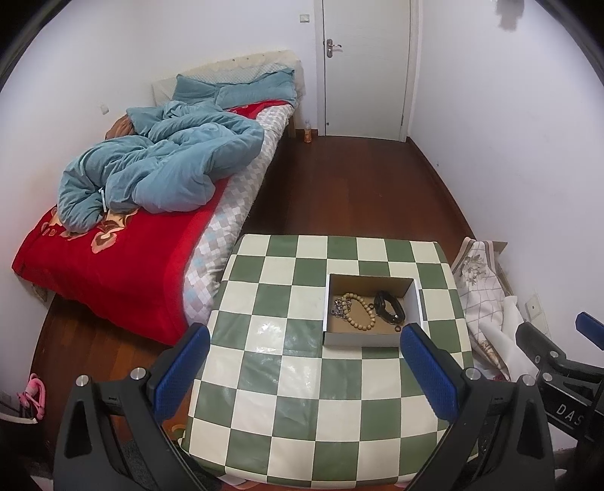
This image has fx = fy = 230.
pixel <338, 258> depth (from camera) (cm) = 55.7
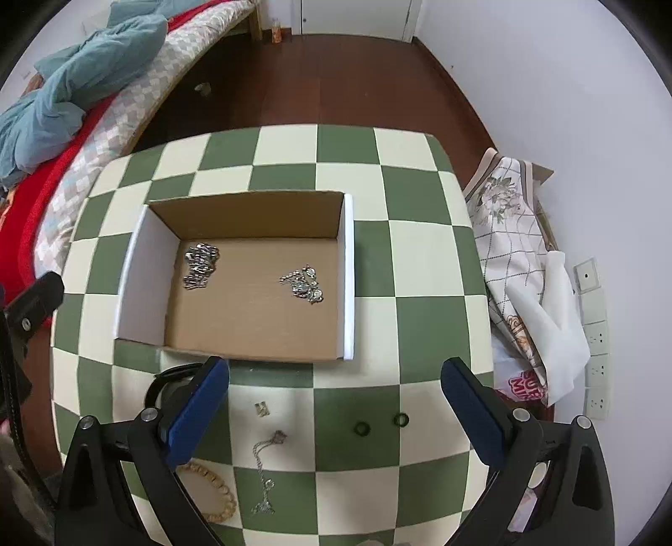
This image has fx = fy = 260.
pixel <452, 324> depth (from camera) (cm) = 23.0
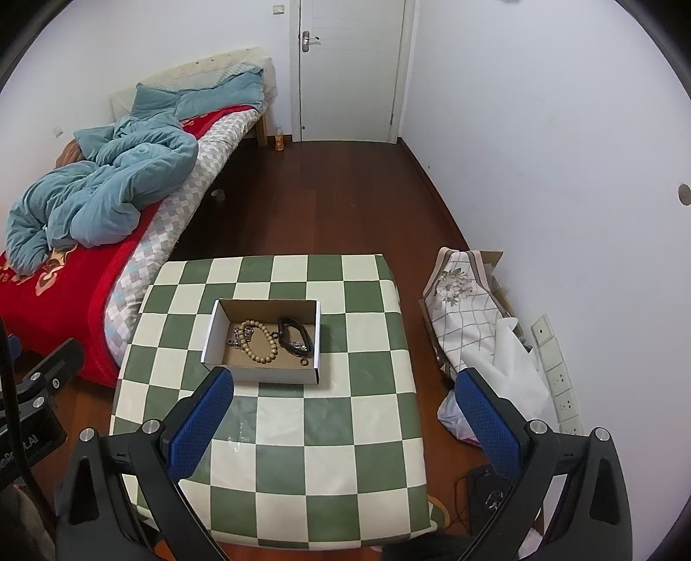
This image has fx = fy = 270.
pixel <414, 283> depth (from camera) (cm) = 114.8
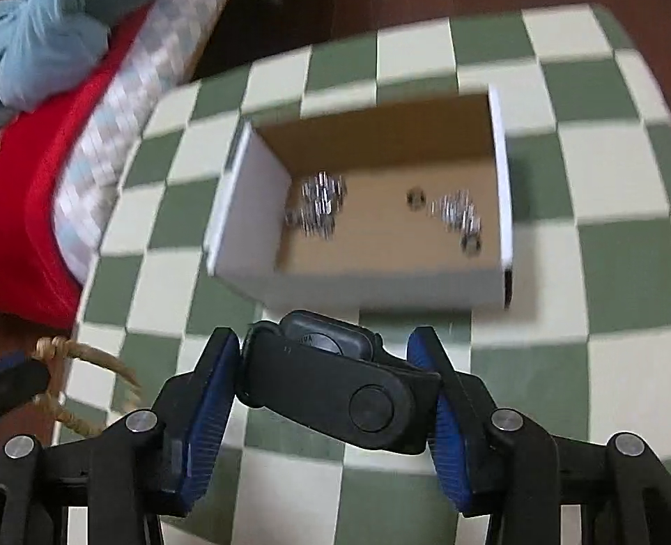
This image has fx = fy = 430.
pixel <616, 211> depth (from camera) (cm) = 24.7
